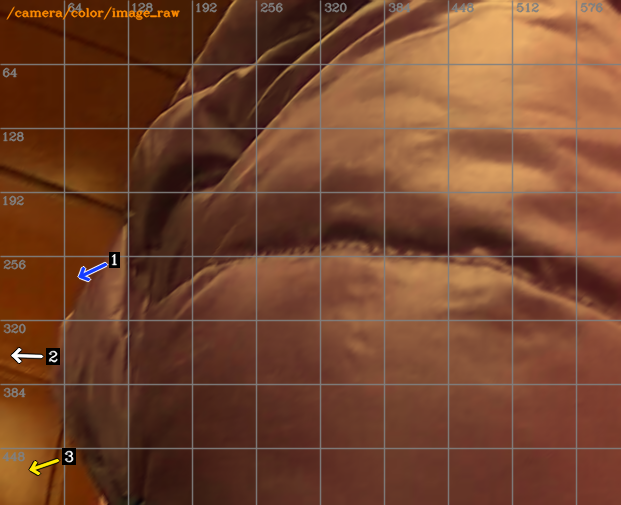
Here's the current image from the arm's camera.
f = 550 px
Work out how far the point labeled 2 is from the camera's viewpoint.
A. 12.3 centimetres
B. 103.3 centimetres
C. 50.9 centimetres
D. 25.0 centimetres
B. 103.3 centimetres
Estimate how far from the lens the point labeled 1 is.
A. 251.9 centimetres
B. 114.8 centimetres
B. 114.8 centimetres
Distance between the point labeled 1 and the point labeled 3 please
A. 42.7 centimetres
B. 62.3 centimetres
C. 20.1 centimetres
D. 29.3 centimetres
A. 42.7 centimetres
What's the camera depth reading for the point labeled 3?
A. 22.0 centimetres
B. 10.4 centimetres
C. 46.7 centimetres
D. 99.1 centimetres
D. 99.1 centimetres
